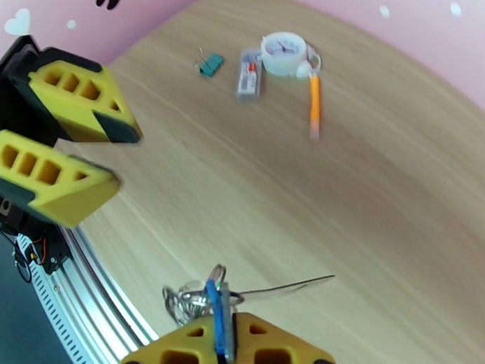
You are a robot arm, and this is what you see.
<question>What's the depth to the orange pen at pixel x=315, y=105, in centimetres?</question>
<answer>Maybe 45.9 cm.</answer>
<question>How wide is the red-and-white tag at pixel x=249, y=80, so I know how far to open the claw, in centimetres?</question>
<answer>About 4.2 cm.</answer>
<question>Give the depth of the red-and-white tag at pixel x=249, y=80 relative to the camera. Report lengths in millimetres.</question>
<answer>Roughly 505 mm from the viewpoint.</answer>
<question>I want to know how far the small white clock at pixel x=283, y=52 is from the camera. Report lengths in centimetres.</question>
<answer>Close to 50.1 cm.</answer>
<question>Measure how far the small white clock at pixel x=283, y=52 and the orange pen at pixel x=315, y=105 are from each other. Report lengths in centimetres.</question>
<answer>Roughly 12.8 cm in a straight line.</answer>
